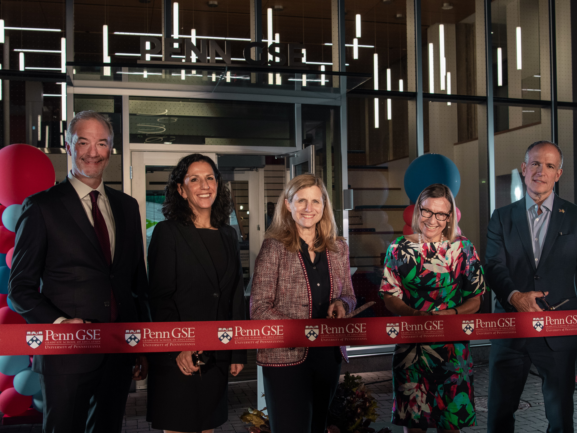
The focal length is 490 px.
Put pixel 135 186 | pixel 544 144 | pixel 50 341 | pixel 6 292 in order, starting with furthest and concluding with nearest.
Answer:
pixel 135 186, pixel 6 292, pixel 544 144, pixel 50 341

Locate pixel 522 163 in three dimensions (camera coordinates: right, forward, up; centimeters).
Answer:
(138, 291, 31)

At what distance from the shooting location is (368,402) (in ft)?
10.3

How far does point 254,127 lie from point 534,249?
3.86 m

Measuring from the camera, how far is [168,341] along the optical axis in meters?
2.23

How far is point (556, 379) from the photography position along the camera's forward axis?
269 cm

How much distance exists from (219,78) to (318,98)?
140cm

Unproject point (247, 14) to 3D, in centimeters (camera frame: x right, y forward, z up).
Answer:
(-50, 597, 245)

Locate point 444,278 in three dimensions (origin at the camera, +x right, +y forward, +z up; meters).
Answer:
(0.81, 2.55, -0.32)

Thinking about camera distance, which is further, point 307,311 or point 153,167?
point 153,167

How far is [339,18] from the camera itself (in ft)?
20.4

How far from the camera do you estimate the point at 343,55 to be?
20.3 ft

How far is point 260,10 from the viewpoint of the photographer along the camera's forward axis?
598cm

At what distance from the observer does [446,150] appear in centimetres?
658

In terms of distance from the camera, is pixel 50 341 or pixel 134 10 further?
pixel 134 10

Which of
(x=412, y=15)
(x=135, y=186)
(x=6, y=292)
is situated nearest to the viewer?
(x=6, y=292)

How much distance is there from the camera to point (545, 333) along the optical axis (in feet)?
8.74

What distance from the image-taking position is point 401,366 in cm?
257

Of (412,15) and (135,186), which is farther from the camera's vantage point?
(412,15)

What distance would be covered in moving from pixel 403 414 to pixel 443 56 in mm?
5340

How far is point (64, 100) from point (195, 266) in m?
3.97

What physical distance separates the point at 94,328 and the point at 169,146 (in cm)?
371

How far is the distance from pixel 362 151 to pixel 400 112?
31.2 inches
